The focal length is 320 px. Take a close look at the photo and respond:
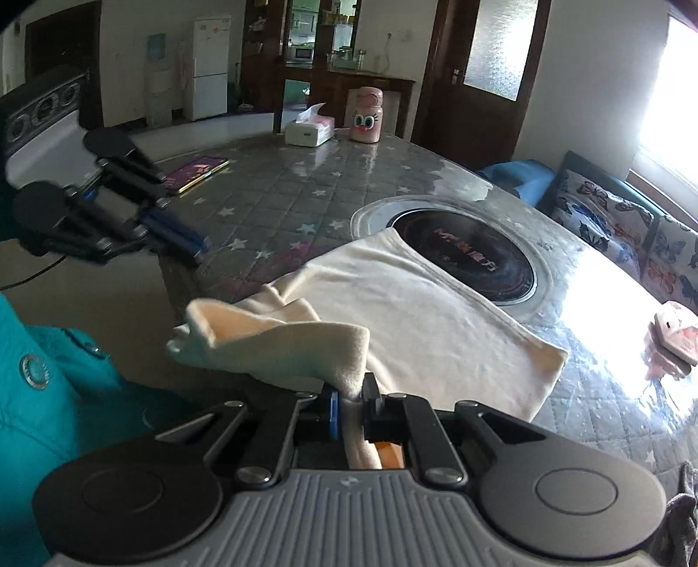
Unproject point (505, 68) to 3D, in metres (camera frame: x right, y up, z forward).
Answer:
(1.187, 1.772, 1.770)

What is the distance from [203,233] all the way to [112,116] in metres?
4.396

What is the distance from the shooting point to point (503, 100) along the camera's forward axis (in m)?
1.809

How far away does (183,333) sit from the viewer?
0.636 feet

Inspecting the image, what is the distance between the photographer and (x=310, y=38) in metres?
3.379

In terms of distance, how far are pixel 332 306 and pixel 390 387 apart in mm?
102

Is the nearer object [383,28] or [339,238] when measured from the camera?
[339,238]

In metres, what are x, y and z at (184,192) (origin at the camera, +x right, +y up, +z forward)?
(-0.279, 0.185, 0.479)

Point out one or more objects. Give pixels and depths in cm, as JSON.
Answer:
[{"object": "grey star-patterned quilted tabletop", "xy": [279, 196], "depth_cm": 49.3}, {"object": "round black inset hotplate", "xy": [471, 257], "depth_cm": 43.7}]

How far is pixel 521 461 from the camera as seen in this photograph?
0.055 metres

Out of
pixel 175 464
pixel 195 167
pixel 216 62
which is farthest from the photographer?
pixel 216 62

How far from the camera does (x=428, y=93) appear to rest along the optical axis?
2107 millimetres

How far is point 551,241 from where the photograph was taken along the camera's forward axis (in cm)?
52.6

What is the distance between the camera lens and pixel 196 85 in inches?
115.72

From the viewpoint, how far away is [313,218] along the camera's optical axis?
17.82 inches

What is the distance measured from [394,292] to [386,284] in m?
0.014

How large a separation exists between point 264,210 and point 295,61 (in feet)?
14.950

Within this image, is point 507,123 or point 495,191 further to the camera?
point 507,123
